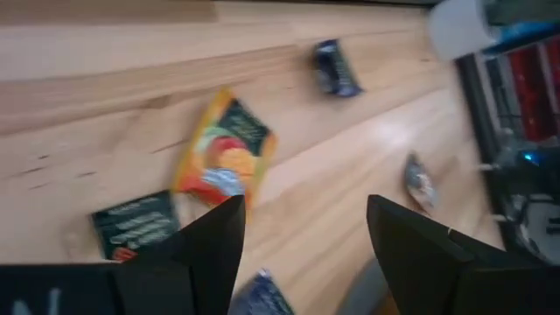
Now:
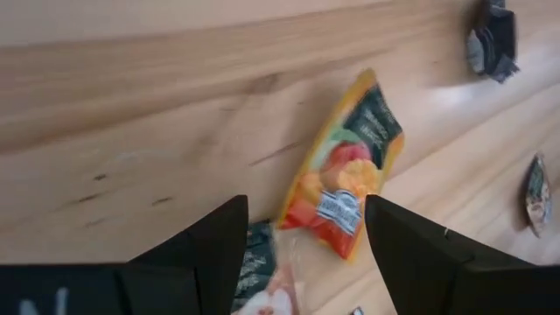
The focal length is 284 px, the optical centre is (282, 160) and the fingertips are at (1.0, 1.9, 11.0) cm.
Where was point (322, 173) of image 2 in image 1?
[204, 156]
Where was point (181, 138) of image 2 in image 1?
[100, 135]
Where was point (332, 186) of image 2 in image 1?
[214, 165]
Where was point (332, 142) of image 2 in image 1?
[209, 135]
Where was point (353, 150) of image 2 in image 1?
[228, 141]
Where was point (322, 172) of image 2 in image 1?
[204, 156]
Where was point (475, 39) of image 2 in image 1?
[319, 72]
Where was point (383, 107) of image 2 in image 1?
[247, 114]
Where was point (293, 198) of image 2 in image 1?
[183, 172]
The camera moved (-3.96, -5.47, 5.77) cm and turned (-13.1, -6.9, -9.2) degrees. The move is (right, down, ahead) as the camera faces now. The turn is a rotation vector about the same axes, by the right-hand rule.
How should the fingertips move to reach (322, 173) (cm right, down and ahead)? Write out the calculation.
Same point in image 1: (204, 156)
Lens distortion: small
Without the rotation = (204, 156) rotated by (13.1, 6.9, 9.2) degrees = (245, 81)
Parallax in y = 81 - 173 = -92 px
Pixels from centre = 81 - 160 = -79 px
Depth = (focal length · move down - pixels from centre · move ahead) / parallax = (284 · (-5.47) - (-79) · 5.77) / (-92) = (-1553.48 - (-455.83)) / (-92) = -1097.65 / (-92) = 11.9 cm
Right of the camera = (x - centre x) · depth / focal length = (322 - 282) · 11.9 / 284 = 1.7 cm
Down from the camera = (y - centre y) · depth / focal length = (173 - 160) · 11.9 / 284 = 0.5 cm
Offset = (right, down, depth) - fingertips = (1.7, 0.5, 11.9) - (1.0, 1.9, 11.0) = (0.7, -1.4, 0.9) cm
If I closed now, would that point be between the fingertips? maybe
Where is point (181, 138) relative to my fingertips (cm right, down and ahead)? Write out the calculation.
Same point in image 1: (100, 135)
Lens distortion: small
Without the rotation = (100, 135) rotated by (13.1, 6.9, 9.2) degrees = (148, 45)
Parallax in y = 45 - 138 = -93 px
Pixels from centre = 45 - 160 = -115 px
Depth = (focal length · move down - pixels from centre · move ahead) / parallax = (284 · (-5.47) - (-115) · 5.77) / (-93) = (-1553.48 - (-663.55)) / (-93) = -889.93 / (-93) = 9.6 cm
Right of the camera = (x - centre x) · depth / focal length = (181 - 282) · 9.6 / 284 = -3.4 cm
Down from the camera = (y - centre y) · depth / focal length = (138 - 160) · 9.6 / 284 = -0.7 cm
Offset = (right, down, depth) - fingertips = (-3.4, -0.7, 9.6) - (1.0, 1.9, 11.0) = (-4.4, -2.6, -1.4) cm
If I closed now, would that point be between the fingertips? no
